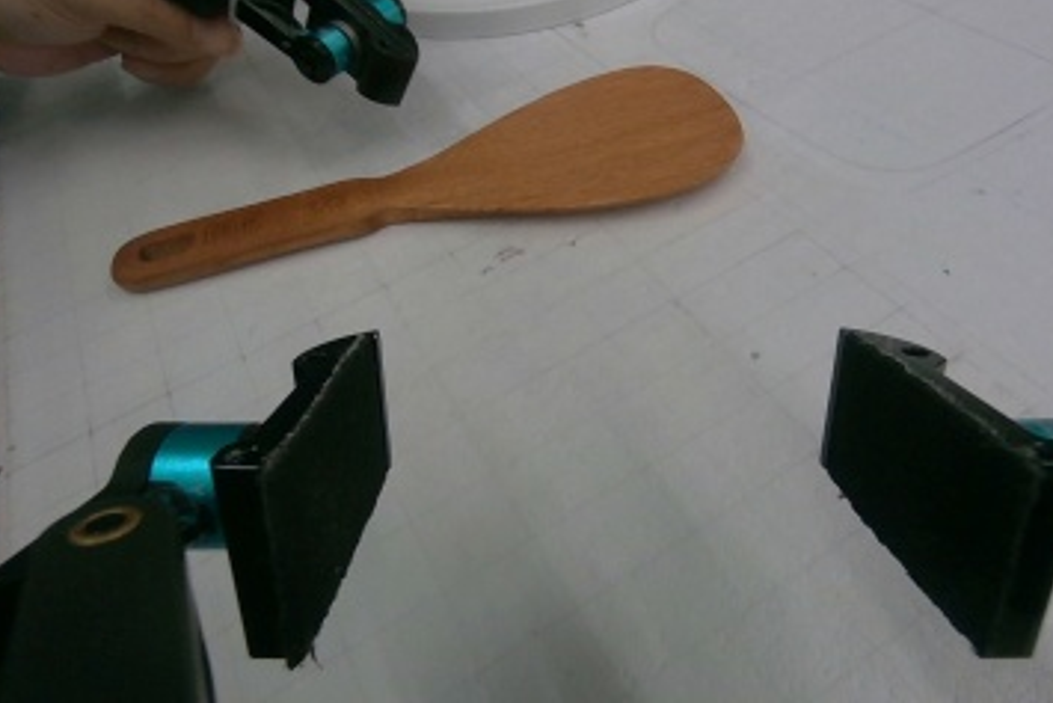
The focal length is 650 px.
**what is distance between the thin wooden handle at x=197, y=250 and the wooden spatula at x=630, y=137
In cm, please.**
It comes to 15.4cm.

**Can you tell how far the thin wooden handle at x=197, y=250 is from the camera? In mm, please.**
Around 218mm.

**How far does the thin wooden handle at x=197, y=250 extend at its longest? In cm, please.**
That's around 9.5cm.

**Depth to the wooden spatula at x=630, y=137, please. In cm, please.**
22.7cm from the camera.

